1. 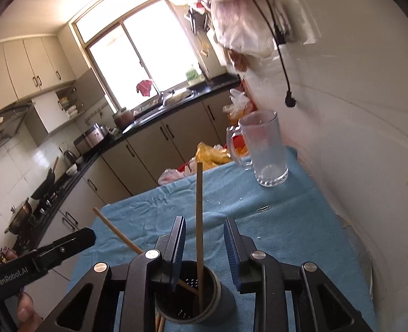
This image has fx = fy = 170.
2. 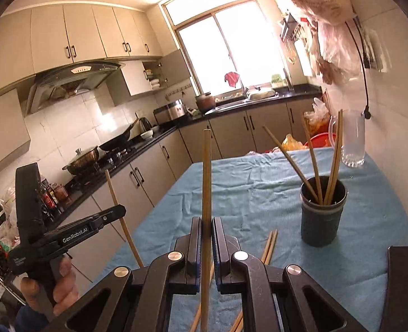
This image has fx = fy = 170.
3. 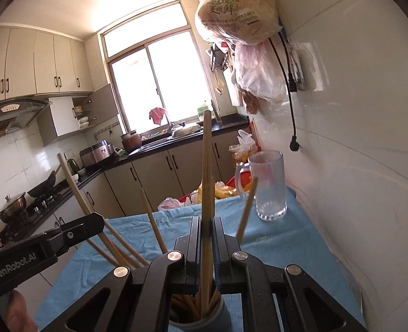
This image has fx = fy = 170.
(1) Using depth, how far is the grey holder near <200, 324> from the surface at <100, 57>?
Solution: Around 255.1 centimetres.
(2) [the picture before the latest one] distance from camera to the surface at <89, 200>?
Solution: Roughly 85.5 centimetres from the viewpoint.
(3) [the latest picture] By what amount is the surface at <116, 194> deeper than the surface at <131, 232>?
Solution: Depth difference is 112.2 centimetres.
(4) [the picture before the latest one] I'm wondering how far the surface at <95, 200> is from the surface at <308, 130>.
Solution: Around 155.8 centimetres.
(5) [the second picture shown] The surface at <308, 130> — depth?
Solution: Depth: 112.8 centimetres.
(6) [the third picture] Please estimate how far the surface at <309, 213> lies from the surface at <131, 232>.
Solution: approx 64.0 centimetres
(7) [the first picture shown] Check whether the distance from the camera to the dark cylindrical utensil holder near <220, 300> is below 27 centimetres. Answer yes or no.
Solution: yes
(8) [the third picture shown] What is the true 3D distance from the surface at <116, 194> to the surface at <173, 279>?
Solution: approx 178.4 centimetres
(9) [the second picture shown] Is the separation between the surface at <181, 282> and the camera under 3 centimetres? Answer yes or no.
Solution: no
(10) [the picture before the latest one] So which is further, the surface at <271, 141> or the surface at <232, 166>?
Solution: The surface at <271, 141> lies farther out.
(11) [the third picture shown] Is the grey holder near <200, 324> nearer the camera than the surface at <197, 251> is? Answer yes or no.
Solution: no
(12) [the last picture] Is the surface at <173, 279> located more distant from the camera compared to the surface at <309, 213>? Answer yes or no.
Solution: no
